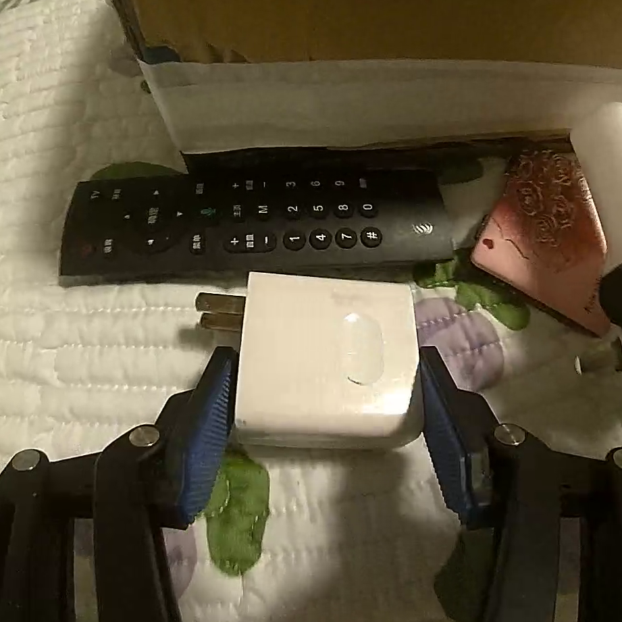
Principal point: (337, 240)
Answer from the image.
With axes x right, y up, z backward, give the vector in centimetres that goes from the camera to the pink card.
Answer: (8.6, 0.4, -14.8)
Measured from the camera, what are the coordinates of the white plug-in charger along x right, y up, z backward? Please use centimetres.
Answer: (0.1, -2.8, -11.2)
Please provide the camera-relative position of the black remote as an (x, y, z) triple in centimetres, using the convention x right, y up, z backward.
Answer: (-6.4, 0.8, -14.2)
